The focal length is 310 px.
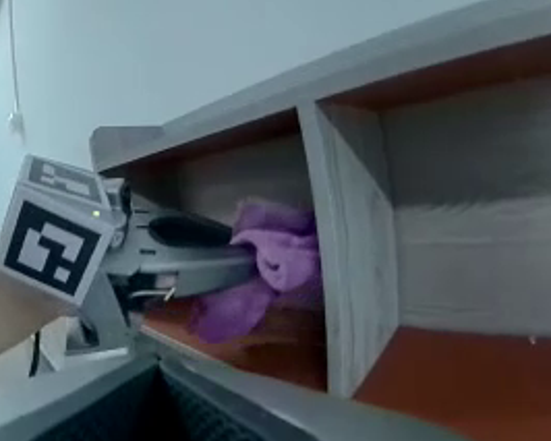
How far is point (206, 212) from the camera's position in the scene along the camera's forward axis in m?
0.443

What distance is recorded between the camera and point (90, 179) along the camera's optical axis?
201mm

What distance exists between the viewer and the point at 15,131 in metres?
1.007

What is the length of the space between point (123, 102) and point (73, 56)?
304mm

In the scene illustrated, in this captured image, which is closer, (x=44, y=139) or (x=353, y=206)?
(x=353, y=206)

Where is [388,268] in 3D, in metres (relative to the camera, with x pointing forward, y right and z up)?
(0.289, 0.101, -0.042)

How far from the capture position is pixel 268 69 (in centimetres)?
36.0

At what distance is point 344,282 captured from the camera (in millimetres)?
210

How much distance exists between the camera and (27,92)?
2.887ft

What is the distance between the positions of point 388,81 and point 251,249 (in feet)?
0.500

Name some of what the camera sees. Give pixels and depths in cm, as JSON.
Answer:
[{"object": "grey upright divider", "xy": [351, 247], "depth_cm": 21.8}, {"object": "orange-red floor", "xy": [228, 350], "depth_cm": 29.7}]

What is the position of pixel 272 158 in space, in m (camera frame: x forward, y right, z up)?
(0.368, -0.002, 0.072)

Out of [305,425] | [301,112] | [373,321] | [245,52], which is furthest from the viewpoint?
[245,52]

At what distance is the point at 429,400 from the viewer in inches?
8.18

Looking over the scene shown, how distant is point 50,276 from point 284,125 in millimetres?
215

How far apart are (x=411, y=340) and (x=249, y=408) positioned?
0.825 feet

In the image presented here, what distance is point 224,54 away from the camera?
0.391 metres

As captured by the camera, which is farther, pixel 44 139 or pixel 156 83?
pixel 44 139
